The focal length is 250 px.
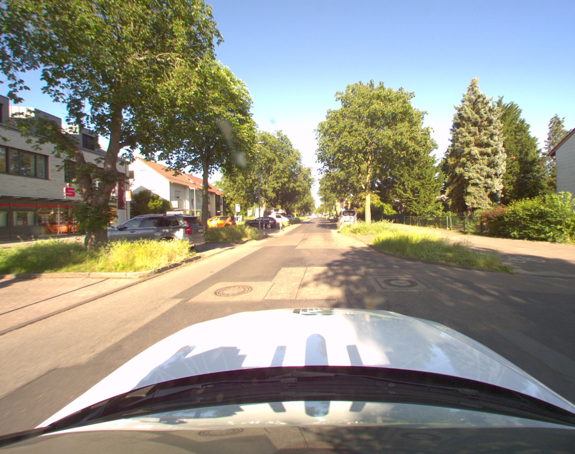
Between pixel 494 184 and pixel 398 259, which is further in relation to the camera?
pixel 494 184

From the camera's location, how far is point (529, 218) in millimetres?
10011

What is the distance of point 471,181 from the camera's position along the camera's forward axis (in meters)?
24.4

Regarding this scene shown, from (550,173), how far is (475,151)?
31.3ft

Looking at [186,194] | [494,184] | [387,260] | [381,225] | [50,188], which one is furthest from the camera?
[186,194]

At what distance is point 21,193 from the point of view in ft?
61.7

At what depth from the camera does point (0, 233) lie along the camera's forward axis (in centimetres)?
1769

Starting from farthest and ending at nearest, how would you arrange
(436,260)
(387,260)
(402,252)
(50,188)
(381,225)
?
(50,188) → (381,225) → (402,252) → (387,260) → (436,260)

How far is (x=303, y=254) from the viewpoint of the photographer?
9770 millimetres

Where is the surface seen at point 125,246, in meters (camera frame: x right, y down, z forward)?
(-4.87, 0.56, 8.17)

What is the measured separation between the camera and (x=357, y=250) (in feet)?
34.7

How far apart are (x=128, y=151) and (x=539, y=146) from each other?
44.8 meters

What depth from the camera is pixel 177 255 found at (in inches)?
358

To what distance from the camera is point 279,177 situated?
33.4 metres

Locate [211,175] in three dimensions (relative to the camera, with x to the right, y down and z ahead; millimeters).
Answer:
(-5853, -4022, 20209)

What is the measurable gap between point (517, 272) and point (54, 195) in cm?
2831

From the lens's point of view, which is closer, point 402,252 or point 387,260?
point 387,260

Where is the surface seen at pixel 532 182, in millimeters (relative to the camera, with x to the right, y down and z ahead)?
(31067, -5491, 28881)

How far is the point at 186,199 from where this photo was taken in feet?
138

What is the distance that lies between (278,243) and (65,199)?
17.8 metres

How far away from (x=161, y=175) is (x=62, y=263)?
3216cm

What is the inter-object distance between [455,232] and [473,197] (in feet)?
44.2

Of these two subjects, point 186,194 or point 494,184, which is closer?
point 494,184
